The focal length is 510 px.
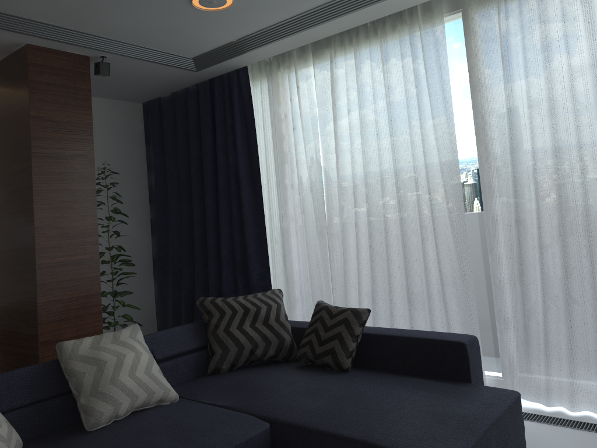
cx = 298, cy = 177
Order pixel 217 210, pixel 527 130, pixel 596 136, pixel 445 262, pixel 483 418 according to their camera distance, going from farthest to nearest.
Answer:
pixel 217 210 > pixel 445 262 > pixel 527 130 > pixel 596 136 > pixel 483 418

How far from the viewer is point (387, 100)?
3.64 m

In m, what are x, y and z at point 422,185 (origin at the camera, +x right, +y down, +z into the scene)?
(0.85, 0.05, 3.52)

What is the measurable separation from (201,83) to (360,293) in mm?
2446

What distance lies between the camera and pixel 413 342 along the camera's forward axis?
2.83 m

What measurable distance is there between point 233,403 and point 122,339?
2.16ft

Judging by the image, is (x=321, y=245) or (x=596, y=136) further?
(x=321, y=245)

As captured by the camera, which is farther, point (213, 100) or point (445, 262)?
point (213, 100)

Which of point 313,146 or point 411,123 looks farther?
point 313,146

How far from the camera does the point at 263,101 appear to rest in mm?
4453

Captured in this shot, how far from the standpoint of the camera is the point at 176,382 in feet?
9.77

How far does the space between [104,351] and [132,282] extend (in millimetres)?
2676

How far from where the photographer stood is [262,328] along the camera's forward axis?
3218 mm

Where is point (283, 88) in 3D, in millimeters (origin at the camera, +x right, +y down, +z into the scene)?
(-129, -747, 4293)

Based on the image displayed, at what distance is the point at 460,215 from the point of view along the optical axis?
334 centimetres

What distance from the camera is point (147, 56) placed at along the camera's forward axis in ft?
13.1

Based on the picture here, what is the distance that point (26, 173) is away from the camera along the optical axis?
352cm

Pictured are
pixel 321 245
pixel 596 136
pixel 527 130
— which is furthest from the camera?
pixel 321 245

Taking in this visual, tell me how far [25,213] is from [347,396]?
2.49 metres

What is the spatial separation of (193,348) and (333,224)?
1.41 meters

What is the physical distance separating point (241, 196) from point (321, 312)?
161 cm

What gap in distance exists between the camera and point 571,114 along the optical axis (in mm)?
2894

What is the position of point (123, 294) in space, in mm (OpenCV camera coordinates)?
(-1510, 1005, 4454)
